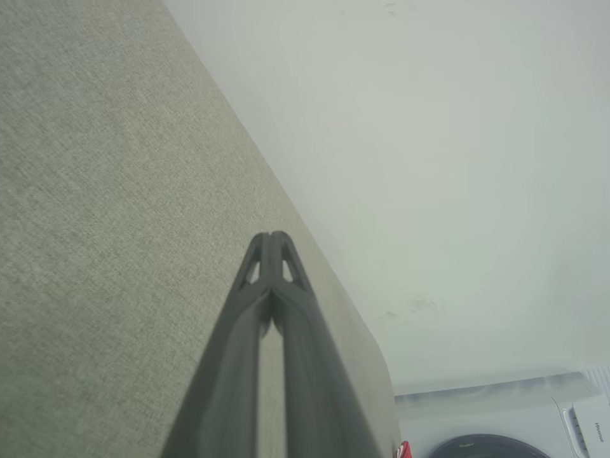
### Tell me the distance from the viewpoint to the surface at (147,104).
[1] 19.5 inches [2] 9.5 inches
[2]

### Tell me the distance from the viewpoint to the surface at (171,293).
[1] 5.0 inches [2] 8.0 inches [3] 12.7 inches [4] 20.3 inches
[2]

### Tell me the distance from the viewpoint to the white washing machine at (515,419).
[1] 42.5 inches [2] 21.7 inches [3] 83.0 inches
[1]

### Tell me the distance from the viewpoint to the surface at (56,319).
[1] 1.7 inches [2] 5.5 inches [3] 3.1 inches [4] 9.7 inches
[2]

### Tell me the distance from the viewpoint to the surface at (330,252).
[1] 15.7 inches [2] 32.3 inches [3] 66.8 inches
[2]

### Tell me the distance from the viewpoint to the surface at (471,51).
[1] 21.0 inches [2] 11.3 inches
[1]

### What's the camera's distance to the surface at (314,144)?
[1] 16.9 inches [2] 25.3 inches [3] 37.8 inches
[2]

